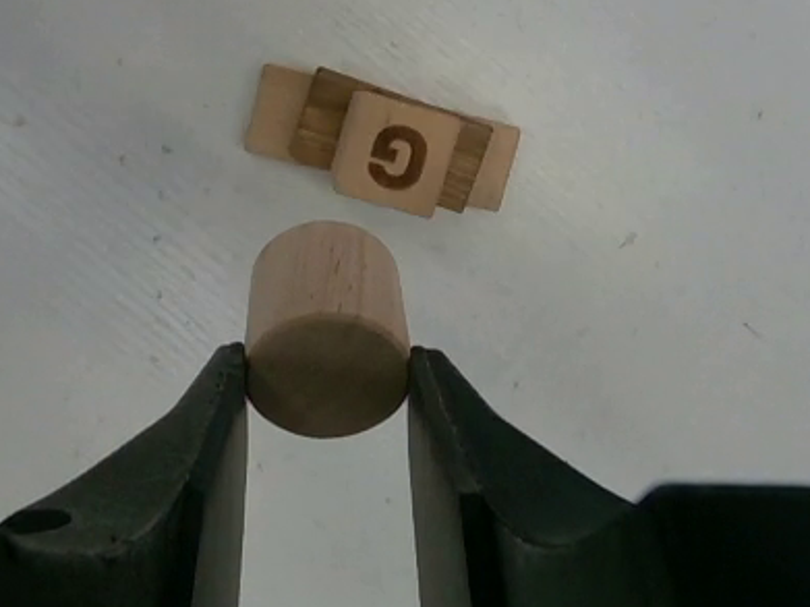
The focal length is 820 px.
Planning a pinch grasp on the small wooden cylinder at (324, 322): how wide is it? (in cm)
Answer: Something like 2.7 centimetres.
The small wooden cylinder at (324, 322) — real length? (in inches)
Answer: My estimate is 1.6 inches.
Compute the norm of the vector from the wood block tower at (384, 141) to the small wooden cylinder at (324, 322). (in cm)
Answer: Close to 10.8 centimetres.
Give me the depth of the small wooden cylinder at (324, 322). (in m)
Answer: 0.132 metres or so.
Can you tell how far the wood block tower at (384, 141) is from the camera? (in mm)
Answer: The wood block tower at (384, 141) sits about 230 millimetres away.
